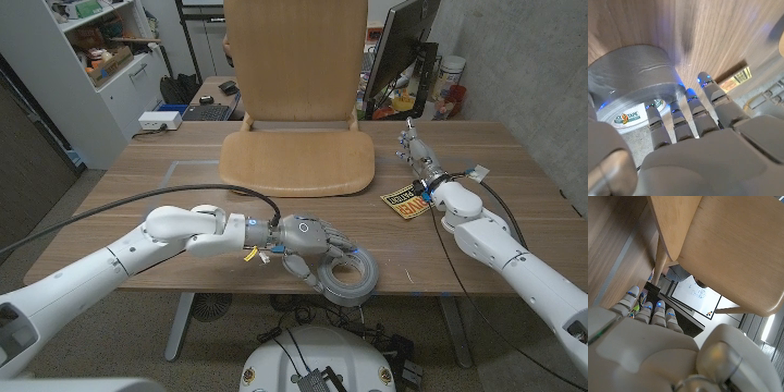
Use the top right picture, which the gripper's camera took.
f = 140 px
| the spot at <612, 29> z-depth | 4.1 in |
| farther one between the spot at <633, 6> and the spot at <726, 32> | The spot at <726, 32> |
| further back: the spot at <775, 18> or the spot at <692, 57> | The spot at <775, 18> |
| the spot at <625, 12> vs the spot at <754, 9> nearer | The spot at <625, 12> |
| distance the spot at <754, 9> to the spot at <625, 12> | 6.8 in |
